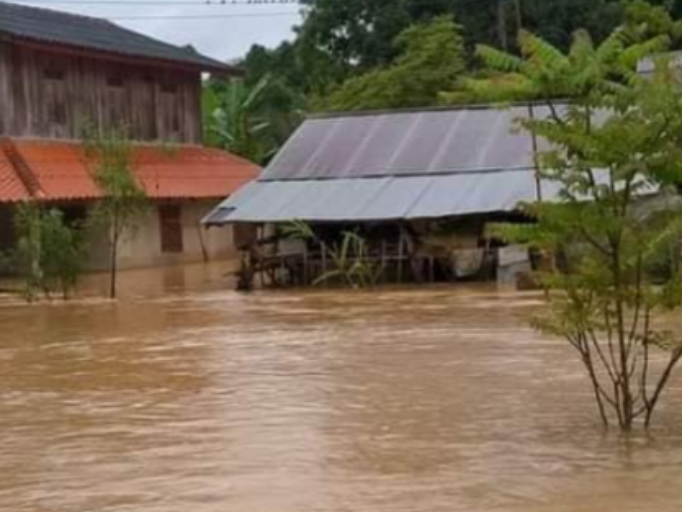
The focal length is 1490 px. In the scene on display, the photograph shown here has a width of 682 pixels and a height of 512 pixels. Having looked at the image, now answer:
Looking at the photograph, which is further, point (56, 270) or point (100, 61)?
point (100, 61)

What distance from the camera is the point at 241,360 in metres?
12.8

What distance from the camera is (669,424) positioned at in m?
8.46

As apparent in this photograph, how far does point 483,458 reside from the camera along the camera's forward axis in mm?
7716

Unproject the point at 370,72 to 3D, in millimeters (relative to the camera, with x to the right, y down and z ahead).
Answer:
(713, -4523, 37139)

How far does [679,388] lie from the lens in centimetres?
982

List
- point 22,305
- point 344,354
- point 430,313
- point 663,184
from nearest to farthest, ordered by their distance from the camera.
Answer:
point 663,184, point 344,354, point 430,313, point 22,305

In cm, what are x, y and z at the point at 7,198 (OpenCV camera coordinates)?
(-621, -107, 2747)

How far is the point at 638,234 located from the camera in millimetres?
8153

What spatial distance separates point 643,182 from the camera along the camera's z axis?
815 cm

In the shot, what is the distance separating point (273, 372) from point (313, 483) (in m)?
4.60

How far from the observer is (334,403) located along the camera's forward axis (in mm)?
9957

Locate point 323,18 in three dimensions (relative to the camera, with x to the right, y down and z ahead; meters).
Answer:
(-0.50, -6.42, 40.68)

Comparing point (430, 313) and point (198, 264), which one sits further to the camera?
point (198, 264)

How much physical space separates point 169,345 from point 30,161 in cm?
1607

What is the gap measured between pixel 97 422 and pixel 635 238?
365 centimetres

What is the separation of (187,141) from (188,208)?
3514 millimetres

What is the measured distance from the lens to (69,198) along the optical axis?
28.2m

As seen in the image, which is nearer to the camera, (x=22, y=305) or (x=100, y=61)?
(x=22, y=305)

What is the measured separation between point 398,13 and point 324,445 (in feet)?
103

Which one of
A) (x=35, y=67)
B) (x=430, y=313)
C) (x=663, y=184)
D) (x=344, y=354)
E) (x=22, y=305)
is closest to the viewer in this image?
(x=663, y=184)

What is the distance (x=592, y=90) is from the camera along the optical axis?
799 centimetres

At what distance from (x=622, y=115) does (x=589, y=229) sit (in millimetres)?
625
